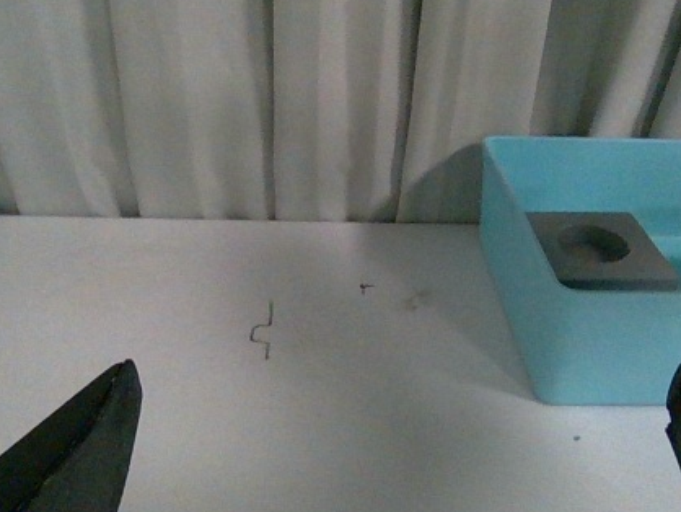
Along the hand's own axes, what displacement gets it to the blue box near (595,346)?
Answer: 15.9 centimetres to the right, 19.9 centimetres down, 24.3 centimetres forward
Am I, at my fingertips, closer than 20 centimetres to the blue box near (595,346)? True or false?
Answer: False
